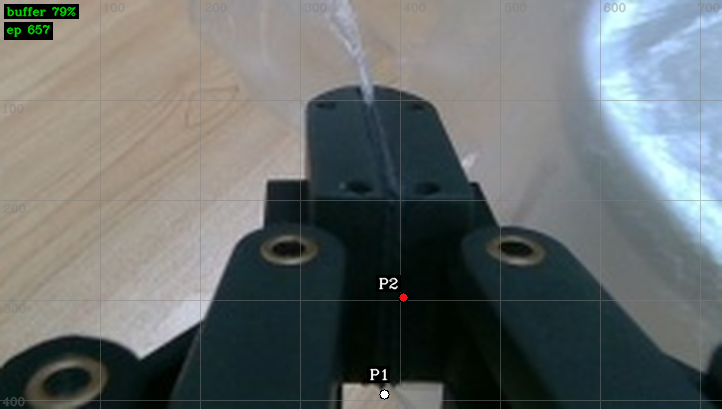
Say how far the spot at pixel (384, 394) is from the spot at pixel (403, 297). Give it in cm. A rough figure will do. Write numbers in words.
Thirteen centimetres
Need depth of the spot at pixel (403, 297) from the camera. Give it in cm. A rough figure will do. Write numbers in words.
Nine centimetres
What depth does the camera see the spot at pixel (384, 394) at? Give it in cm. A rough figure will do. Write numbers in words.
Twenty-two centimetres
